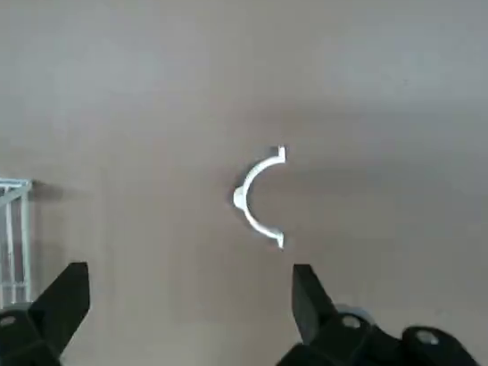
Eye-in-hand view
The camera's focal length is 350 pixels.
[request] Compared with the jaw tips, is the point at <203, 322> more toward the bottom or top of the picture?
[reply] Bottom
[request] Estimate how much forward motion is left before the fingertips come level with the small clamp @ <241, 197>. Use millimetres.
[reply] Approximately 353 mm
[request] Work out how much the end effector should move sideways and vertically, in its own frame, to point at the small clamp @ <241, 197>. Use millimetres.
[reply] 47 mm to the right; 55 mm down
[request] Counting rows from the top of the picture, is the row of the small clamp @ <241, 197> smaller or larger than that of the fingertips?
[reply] Smaller
